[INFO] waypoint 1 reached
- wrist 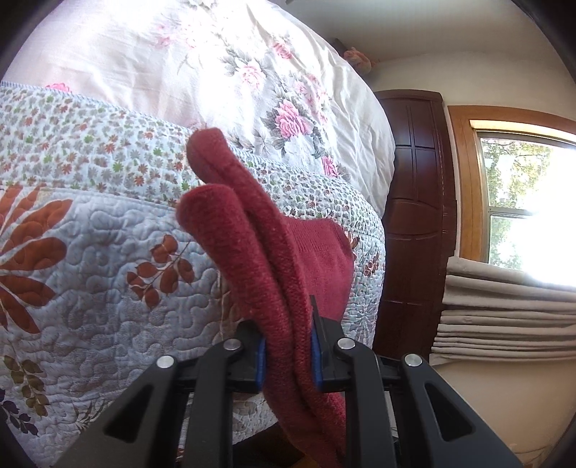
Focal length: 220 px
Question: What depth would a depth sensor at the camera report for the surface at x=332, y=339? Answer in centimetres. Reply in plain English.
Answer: Relative to the camera, the surface at x=332, y=339 sits at a depth of 8.4 centimeters.

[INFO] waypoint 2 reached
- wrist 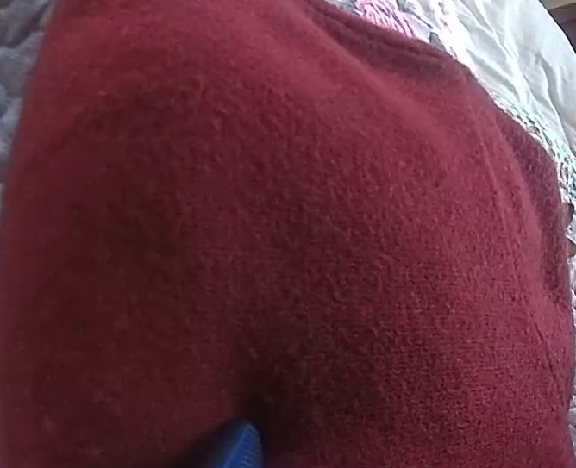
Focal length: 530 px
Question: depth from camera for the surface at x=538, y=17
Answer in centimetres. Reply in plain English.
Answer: The surface at x=538, y=17 sits 102.4 centimeters from the camera.

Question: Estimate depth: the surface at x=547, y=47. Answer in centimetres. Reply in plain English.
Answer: Looking through the camera, the surface at x=547, y=47 is about 100.4 centimeters away.

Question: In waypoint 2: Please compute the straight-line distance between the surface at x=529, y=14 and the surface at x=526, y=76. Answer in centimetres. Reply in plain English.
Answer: Taking depth into account, the surface at x=529, y=14 and the surface at x=526, y=76 are 17.7 centimeters apart.

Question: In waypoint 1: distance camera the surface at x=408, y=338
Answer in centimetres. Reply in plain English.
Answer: Along the camera's viewing axis, the surface at x=408, y=338 is 101.8 centimeters out.

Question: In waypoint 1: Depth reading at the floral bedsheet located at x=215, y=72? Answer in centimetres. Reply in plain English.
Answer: Along the camera's viewing axis, the floral bedsheet located at x=215, y=72 is 42.7 centimeters out.

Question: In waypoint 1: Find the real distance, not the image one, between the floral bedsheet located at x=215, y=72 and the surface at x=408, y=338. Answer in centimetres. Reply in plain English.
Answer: A string stretched from the floral bedsheet located at x=215, y=72 to the surface at x=408, y=338 would measure 142.4 centimeters.

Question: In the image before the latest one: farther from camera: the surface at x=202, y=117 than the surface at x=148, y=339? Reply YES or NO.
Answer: YES

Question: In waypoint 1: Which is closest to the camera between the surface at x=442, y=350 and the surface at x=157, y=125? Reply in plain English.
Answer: Between the surface at x=442, y=350 and the surface at x=157, y=125, the one that comes first in depth is the surface at x=157, y=125.

